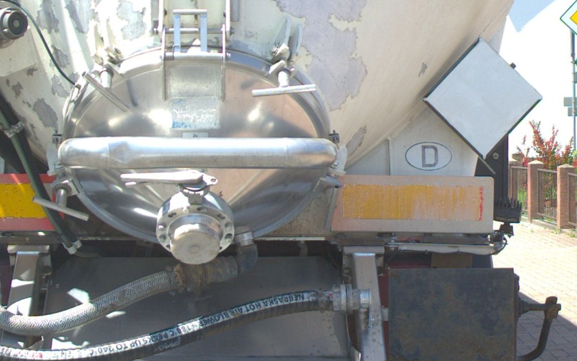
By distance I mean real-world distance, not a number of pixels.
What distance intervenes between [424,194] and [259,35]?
95 centimetres

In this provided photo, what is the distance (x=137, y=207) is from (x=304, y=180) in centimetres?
84

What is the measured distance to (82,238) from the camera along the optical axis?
5.67 meters

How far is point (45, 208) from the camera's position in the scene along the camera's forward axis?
5687 millimetres

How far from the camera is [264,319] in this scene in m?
5.81

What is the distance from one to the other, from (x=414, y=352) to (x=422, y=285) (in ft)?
1.44

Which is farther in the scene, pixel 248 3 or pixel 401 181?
pixel 401 181

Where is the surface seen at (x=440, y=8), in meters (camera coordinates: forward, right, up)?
(5.44, 0.49, 0.56)

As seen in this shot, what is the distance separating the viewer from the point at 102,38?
508 centimetres

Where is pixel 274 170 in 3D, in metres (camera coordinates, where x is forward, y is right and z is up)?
(4.95, -0.04, 0.03)

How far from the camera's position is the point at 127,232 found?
558cm

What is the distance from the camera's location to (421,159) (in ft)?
19.3

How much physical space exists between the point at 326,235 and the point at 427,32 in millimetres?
799

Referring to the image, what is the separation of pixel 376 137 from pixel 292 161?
74cm

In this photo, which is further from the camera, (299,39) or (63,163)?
(63,163)

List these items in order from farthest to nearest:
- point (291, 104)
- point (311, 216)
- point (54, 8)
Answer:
1. point (311, 216)
2. point (54, 8)
3. point (291, 104)

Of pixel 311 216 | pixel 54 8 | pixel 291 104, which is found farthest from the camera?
pixel 311 216

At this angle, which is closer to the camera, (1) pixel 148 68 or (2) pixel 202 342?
(1) pixel 148 68

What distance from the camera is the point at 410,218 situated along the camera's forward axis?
570 centimetres

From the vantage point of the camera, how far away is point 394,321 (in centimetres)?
557

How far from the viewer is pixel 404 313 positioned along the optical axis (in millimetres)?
5356

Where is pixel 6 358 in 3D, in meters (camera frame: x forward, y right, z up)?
(5.23, -0.89, -0.56)

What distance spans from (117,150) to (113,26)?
1.36 feet
